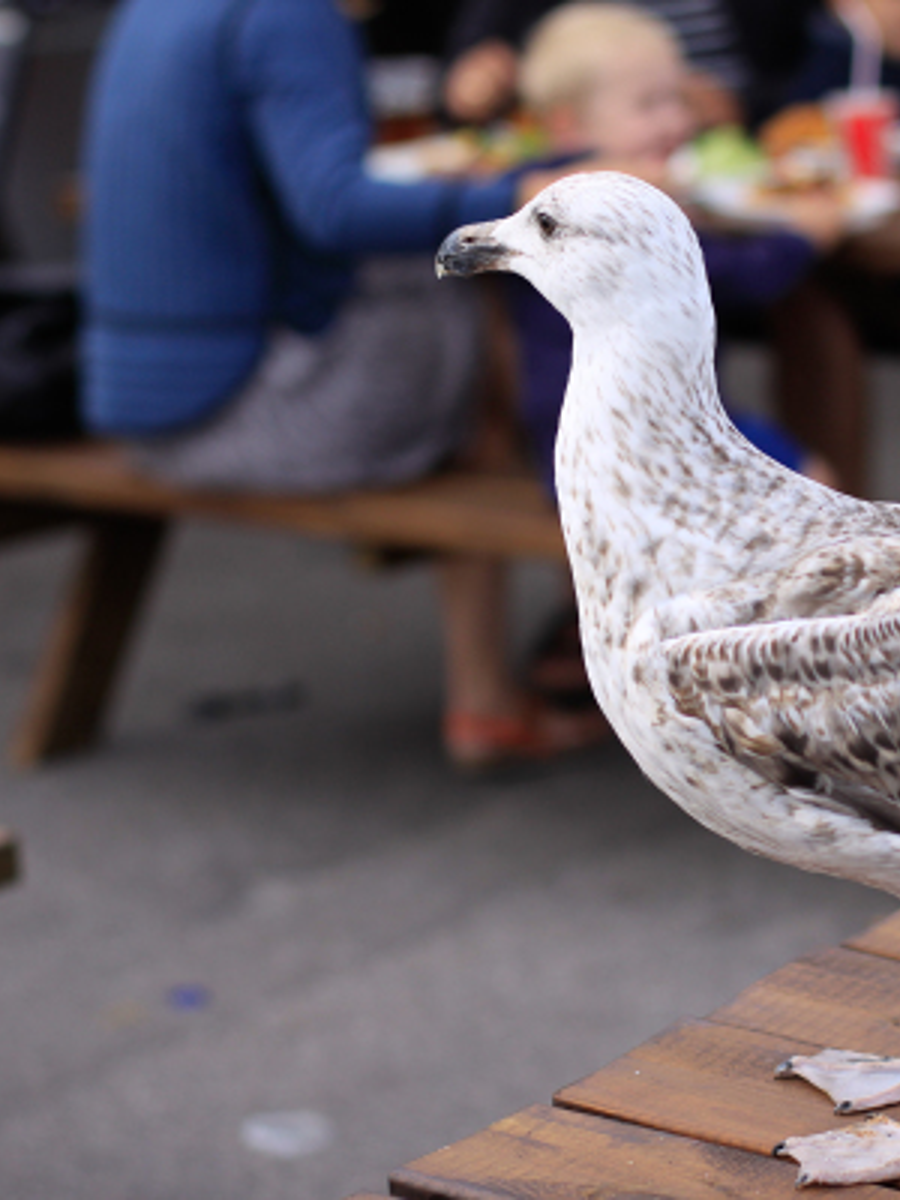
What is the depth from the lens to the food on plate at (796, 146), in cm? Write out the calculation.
Edge pixels: (790, 106), (818, 188)
True span across the view ≈ 20.5 cm
Span in the image = √((818 - 790)² + (188 - 106)²) = 87 px
Focal length ≈ 2130 px
Depth = focal length · true span / span in the image = 2130 · 20.5 / 87 = 501.9 cm
